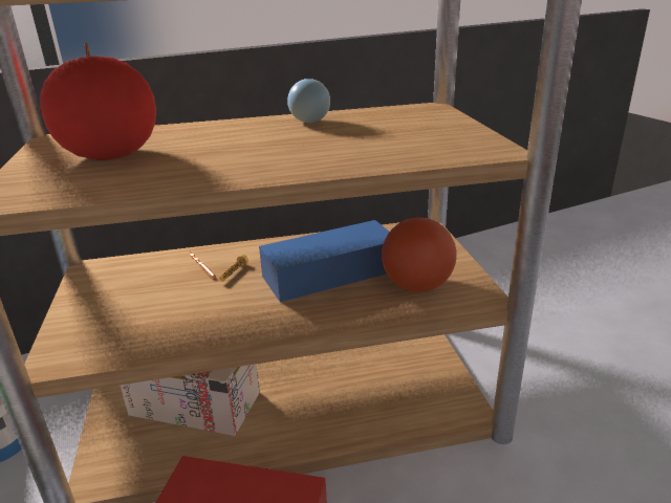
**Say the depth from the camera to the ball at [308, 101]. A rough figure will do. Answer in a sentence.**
The distance from the camera to the ball at [308, 101] is 50 cm.

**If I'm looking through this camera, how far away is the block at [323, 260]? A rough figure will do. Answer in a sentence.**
In this image, the depth of the block at [323, 260] is roughly 50 cm.

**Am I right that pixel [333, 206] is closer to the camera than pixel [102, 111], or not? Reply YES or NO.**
NO

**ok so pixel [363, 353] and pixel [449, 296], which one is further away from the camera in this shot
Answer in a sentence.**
Of pixel [363, 353] and pixel [449, 296], the one sitting further away is pixel [363, 353].

